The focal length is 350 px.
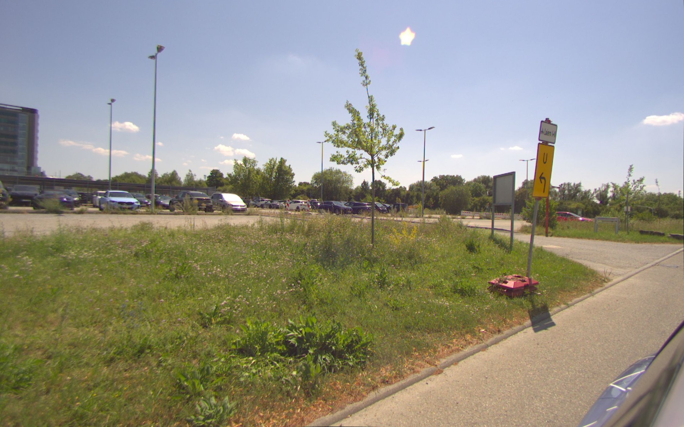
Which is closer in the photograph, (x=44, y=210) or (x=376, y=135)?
(x=376, y=135)

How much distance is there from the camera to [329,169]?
75.5 m

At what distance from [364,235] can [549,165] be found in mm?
4828

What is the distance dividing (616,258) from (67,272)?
14.4 m

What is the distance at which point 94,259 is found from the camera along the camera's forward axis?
19.1 feet

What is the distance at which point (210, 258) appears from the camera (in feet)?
21.0

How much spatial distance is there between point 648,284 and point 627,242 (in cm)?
1192

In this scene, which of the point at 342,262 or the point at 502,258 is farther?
the point at 502,258

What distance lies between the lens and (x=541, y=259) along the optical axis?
9101 millimetres

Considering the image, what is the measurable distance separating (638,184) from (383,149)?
26.6 m

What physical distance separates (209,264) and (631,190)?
1208 inches

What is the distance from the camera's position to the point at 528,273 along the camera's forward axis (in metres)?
7.40

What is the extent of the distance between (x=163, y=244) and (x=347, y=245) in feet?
12.2

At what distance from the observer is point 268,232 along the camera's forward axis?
29.1 ft

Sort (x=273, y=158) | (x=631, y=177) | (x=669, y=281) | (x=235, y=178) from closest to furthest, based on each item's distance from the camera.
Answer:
(x=669, y=281)
(x=631, y=177)
(x=235, y=178)
(x=273, y=158)

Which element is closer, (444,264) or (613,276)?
(444,264)

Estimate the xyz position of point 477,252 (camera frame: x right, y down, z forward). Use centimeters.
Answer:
(317, 94, 799)

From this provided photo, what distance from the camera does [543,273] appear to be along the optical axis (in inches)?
289

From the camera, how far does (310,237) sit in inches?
373

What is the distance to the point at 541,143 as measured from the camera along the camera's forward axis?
602 cm

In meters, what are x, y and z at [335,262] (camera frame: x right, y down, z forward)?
(-0.04, 0.96, 6.70)

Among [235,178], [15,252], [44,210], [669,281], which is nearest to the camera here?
[15,252]

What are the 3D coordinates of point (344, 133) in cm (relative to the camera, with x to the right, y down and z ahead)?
(15, -168, 815)
